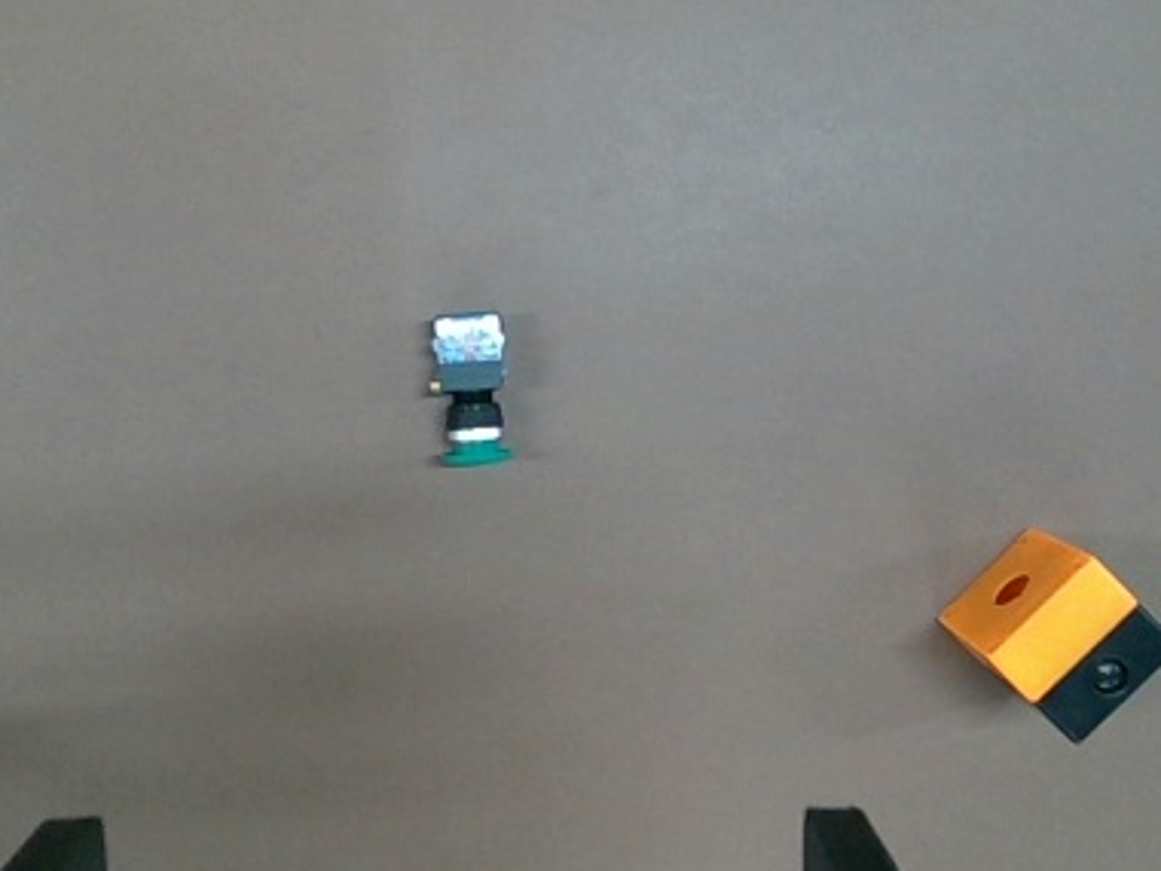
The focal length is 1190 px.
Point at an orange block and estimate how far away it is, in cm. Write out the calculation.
Position in the image: (1058, 631)
Edges: (989, 562), (1126, 698)
Apparent span = √((1126 − 989)² + (698 − 562)²) = 193 px
Real span ≈ 9.5 cm
Distance from the camera = focal length × real span / apparent span = 1190 × 9.5 / 193 = 58.6 cm
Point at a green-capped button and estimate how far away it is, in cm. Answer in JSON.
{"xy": [468, 398], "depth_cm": 61.5}
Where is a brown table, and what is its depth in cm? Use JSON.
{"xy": [10, 123], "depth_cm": 61.9}
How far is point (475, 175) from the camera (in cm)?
62.3
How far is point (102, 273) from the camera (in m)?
0.63
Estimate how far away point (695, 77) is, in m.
0.62
